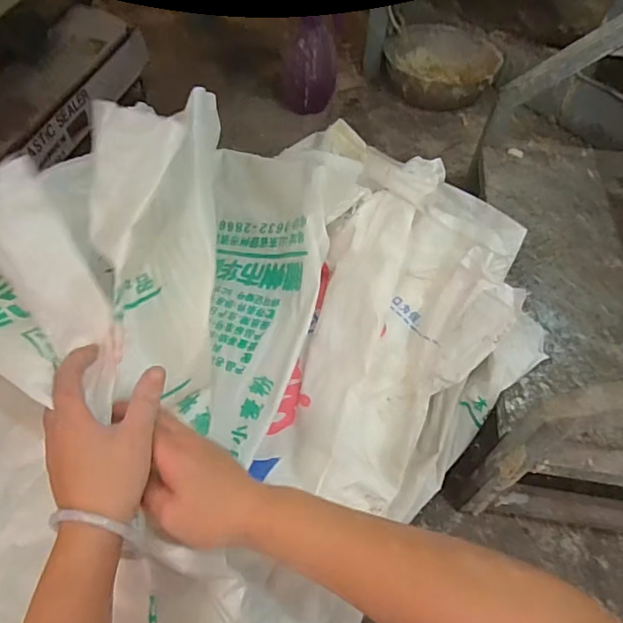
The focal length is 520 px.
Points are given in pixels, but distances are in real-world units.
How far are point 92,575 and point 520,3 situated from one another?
200.1 centimetres

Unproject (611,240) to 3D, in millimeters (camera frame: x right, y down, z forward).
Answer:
(447, -106, 774)

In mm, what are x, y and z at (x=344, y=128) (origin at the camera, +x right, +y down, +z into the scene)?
(51, -283, 803)

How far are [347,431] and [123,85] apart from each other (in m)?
1.022

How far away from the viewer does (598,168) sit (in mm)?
898

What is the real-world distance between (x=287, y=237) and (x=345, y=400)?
23.2cm

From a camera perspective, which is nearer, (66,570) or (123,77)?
(66,570)

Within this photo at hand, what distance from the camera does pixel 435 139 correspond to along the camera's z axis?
1.257 meters

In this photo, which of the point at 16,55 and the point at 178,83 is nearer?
the point at 16,55

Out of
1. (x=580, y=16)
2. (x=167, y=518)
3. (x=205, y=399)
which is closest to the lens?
(x=167, y=518)

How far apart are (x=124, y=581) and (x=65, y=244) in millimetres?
251

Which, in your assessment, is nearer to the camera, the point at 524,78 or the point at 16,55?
the point at 524,78

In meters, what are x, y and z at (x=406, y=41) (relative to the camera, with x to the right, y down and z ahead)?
(0.251, -0.716, 1.377)

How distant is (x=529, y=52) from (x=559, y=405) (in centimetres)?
117.7

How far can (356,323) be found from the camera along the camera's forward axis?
588mm

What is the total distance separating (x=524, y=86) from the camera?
821 mm

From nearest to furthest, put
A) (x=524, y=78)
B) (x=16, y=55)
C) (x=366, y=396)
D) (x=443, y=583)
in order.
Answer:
(x=443, y=583)
(x=366, y=396)
(x=524, y=78)
(x=16, y=55)

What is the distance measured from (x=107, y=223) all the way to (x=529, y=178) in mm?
698

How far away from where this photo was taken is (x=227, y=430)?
1.819 ft

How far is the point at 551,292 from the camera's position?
27.49 inches

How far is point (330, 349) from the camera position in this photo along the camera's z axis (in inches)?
23.53

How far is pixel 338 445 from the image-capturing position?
53.2 centimetres

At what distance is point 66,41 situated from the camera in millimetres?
1157
